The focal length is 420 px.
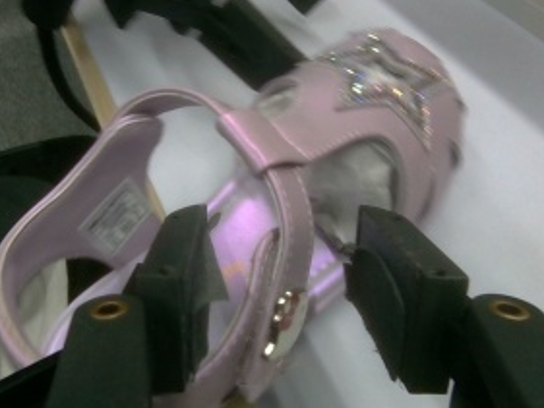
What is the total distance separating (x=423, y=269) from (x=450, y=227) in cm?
9.9

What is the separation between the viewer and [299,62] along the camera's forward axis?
6.12 inches

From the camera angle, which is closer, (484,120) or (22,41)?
(484,120)

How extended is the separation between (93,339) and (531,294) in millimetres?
145

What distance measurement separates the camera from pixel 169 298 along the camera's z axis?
0.069 meters

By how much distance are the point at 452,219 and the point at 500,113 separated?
6.7cm

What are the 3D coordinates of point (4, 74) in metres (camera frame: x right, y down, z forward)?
(-0.746, -0.363, 1.124)

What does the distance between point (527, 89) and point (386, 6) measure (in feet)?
0.291

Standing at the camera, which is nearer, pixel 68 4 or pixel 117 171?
pixel 117 171

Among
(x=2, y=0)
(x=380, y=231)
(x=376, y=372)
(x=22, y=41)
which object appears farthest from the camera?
(x=2, y=0)

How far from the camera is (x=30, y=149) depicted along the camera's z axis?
41.8 centimetres

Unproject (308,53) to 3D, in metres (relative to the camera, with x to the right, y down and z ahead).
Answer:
(0.018, -0.077, 0.218)

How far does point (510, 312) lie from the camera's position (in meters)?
0.070

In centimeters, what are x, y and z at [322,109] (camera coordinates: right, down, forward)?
(1.2, -2.2, 10.0)

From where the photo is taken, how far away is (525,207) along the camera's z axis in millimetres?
169

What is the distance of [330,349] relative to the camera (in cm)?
13.5

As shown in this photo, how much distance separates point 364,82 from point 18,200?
26.2 centimetres

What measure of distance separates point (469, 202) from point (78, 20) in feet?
0.723

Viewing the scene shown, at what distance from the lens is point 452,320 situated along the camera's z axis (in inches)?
2.83

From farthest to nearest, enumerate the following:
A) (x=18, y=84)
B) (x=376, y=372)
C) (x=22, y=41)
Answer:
(x=22, y=41) > (x=18, y=84) > (x=376, y=372)

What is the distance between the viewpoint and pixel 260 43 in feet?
0.503

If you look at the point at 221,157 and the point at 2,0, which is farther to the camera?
the point at 2,0

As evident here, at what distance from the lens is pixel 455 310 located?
7.2 centimetres
